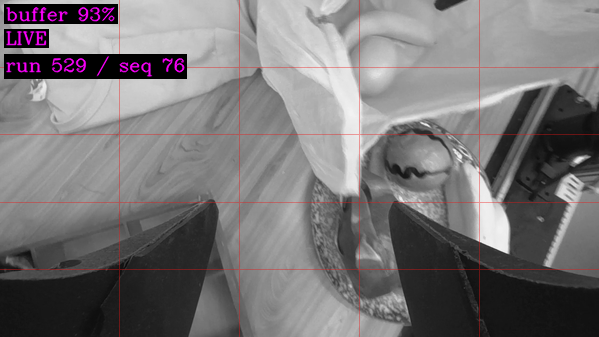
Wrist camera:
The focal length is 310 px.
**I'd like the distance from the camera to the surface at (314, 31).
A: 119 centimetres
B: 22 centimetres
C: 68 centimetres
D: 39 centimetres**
B: 22 centimetres

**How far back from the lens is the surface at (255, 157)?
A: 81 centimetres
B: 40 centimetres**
B: 40 centimetres

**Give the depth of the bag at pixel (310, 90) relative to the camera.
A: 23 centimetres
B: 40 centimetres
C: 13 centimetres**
A: 23 centimetres

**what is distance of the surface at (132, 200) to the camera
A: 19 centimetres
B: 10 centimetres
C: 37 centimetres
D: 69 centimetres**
C: 37 centimetres

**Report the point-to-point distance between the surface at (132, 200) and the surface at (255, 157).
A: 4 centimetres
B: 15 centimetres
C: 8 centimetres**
B: 15 centimetres

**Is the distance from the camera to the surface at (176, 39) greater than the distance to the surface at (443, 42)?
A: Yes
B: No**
B: No

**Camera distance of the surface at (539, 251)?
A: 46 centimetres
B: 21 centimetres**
A: 46 centimetres

